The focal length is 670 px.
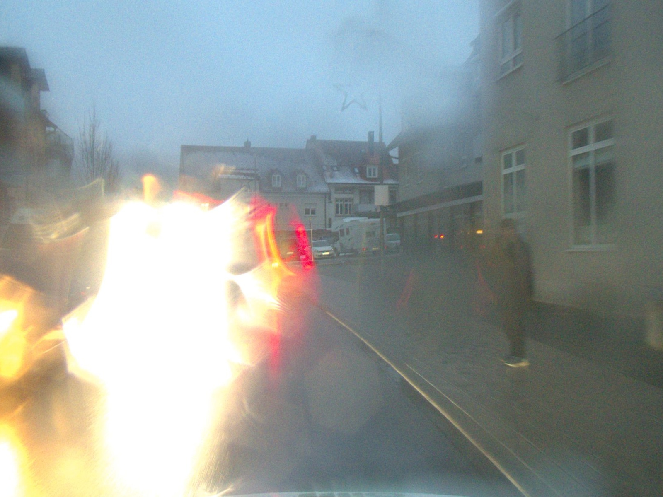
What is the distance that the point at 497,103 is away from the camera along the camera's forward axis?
1754 centimetres

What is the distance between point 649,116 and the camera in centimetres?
1164

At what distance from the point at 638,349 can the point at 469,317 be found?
4.47 meters

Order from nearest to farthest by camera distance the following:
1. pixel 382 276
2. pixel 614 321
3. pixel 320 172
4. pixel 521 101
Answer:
pixel 614 321 < pixel 521 101 < pixel 382 276 < pixel 320 172

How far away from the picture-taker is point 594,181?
52.2ft

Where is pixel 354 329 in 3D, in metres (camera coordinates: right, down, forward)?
(0.41, 1.42, 12.29)

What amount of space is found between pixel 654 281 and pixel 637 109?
2898 mm

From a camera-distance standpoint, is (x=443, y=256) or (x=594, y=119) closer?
(x=594, y=119)

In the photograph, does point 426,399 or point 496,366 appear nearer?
point 426,399

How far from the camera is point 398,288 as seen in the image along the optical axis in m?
20.9

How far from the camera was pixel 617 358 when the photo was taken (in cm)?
827

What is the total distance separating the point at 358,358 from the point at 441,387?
2110mm

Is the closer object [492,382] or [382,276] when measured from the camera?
[492,382]

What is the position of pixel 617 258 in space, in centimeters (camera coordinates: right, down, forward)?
(534, 18, 1260)

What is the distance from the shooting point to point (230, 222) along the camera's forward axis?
237 feet

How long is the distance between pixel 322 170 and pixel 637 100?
219 feet

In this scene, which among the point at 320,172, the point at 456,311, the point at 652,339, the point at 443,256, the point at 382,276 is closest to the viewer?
the point at 652,339

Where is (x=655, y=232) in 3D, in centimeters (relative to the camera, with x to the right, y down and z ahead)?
(551, -26, 1149)

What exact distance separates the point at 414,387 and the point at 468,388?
0.65 m

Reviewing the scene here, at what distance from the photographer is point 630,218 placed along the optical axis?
12152 mm

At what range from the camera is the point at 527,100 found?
622 inches

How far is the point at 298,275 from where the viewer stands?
63.4 feet

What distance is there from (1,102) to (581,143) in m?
22.9
